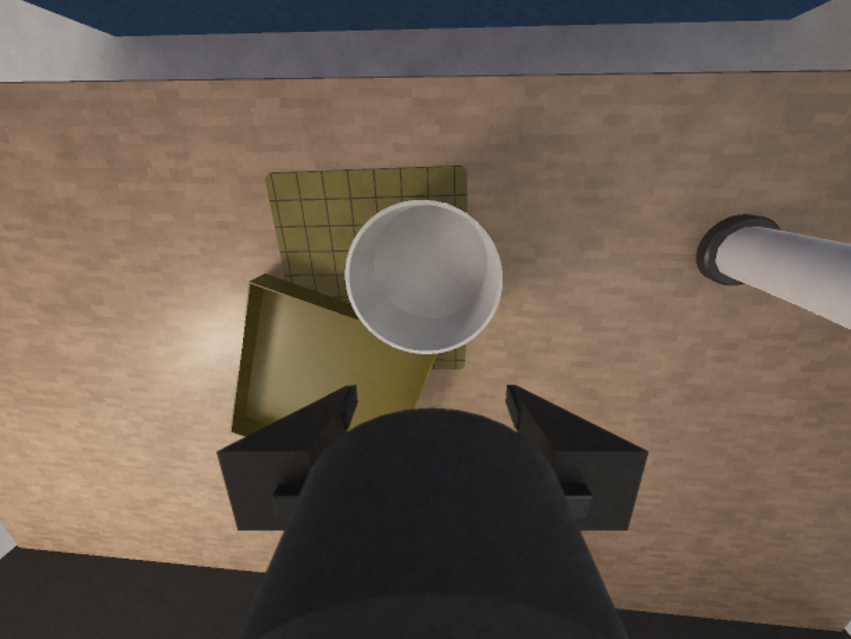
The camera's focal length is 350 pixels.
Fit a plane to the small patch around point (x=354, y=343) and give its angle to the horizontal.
approximately 0°
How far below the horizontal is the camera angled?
approximately 67°
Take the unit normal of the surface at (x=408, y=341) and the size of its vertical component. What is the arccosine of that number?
approximately 85°
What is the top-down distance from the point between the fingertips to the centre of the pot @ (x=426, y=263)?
approximately 42 millimeters
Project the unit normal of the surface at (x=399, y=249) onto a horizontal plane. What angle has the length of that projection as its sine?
approximately 0°
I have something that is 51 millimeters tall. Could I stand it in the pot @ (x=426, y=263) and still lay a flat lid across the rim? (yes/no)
yes
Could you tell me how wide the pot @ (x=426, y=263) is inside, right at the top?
approximately 180 millimeters
